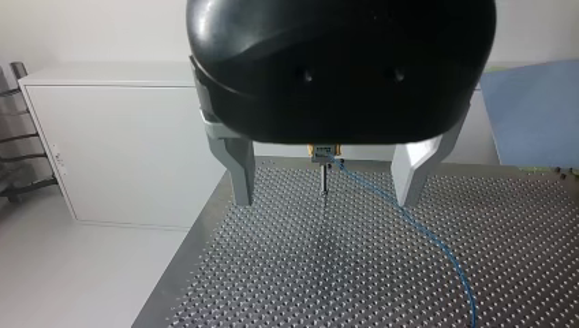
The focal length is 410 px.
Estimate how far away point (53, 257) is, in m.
1.789
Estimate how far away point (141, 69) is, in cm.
169.3
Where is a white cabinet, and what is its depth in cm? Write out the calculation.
Pixel: (123, 157)
Endpoints: (100, 62), (155, 225)
Apparent size = sqrt((155 - 100)**2 + (225 - 62)**2) = 172 px
True size ~ 74.8 cm
Depth = focal length * true size / apparent size = 410 * 74.8 / 172 = 178.3 cm
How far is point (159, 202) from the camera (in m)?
1.860
